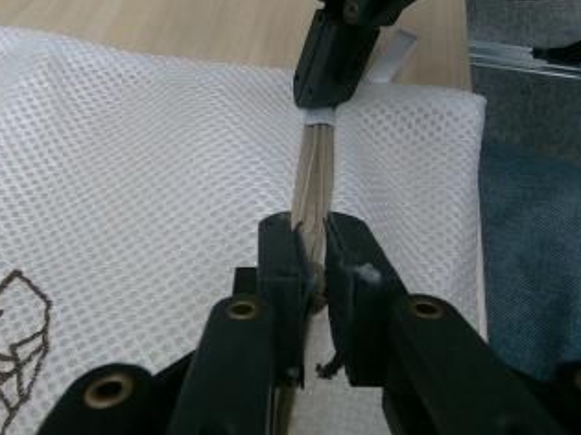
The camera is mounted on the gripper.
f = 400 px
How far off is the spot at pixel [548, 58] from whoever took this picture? roughly 113.9cm
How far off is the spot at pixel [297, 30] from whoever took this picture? roughly 22.3cm
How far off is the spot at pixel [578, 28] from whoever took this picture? roughly 123.3cm
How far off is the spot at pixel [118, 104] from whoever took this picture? roughly 18.3cm
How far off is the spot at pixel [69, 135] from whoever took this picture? roughly 17.4cm
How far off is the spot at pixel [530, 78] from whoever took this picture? roughly 112.7cm
